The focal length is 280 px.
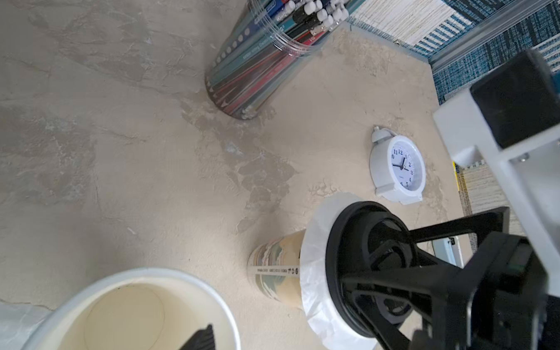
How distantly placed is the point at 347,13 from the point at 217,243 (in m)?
0.25

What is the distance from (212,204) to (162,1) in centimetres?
24.2

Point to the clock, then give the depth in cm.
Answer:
[399, 167], 47.7 cm

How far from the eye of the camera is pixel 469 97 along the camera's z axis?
0.12 meters

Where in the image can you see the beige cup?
(277,266)

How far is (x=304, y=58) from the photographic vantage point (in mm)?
270

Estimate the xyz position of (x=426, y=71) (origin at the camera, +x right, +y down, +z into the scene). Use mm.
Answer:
(361, -238, 660)

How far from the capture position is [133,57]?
33.5 cm

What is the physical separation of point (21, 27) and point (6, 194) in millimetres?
149

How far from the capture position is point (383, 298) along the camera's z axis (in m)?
0.17

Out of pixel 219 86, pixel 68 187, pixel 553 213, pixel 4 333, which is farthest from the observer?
pixel 219 86

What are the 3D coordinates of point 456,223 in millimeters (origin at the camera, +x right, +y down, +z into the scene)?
(128, 33, 187)

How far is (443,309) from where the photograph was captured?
109mm

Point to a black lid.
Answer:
(355,265)

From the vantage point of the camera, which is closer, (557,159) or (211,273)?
(557,159)

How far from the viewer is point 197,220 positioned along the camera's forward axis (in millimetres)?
318

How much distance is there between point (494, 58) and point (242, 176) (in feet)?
2.12

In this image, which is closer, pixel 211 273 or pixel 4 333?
pixel 4 333

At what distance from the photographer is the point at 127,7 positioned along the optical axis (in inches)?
13.69

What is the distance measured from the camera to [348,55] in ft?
1.72
